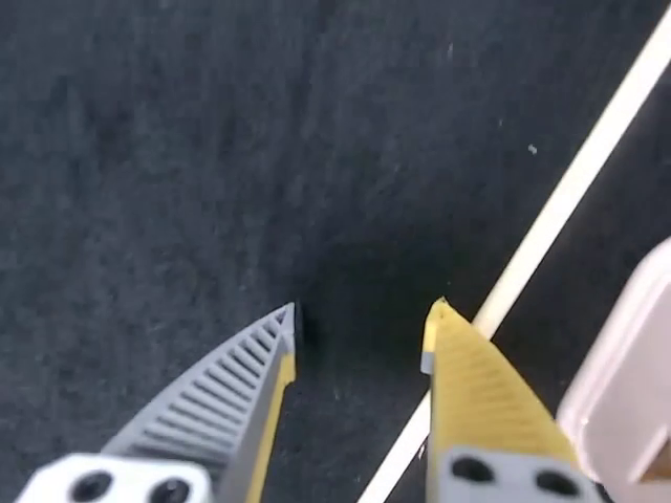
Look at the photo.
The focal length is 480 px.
**Between pixel (464, 477) and pixel (472, 169), which is further from where the shot was taken?**
pixel (472, 169)

**Between pixel (268, 291) and pixel (203, 380), which is further from where the shot was taken?**
pixel (268, 291)

**Is pixel (526, 104) out past 9 centimetres from the camera? Write 1 for yes and 0 for no.**
1

**i need the depth for pixel (170, 267)**
13.6 centimetres

**Tell me how far it is between pixel (526, 104) and pixel (249, 216).**
7.8 centimetres

**how about pixel (249, 216), is it farther than 20 centimetres from the camera
Write 1 for yes and 0 for no.**
0

**What is the direct line distance between pixel (472, 169) and pixel (170, 267)?**
8.8 centimetres

